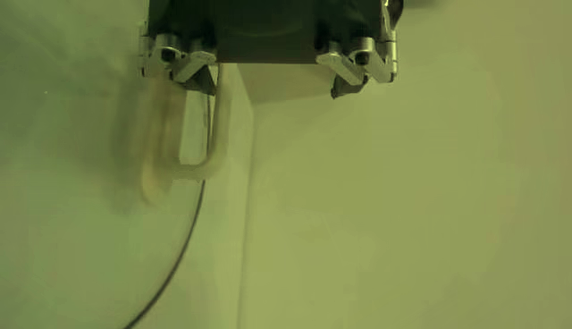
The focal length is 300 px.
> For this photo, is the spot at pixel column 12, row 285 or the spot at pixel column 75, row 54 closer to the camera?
the spot at pixel column 12, row 285
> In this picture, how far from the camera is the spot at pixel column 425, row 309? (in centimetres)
49.6 cm
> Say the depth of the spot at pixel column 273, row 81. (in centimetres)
66.4 cm
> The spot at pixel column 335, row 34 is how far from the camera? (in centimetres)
14.4 cm
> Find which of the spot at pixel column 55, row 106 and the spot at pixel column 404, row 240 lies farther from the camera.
the spot at pixel column 404, row 240
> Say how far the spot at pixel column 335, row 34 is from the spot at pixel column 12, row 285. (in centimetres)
18.4 cm
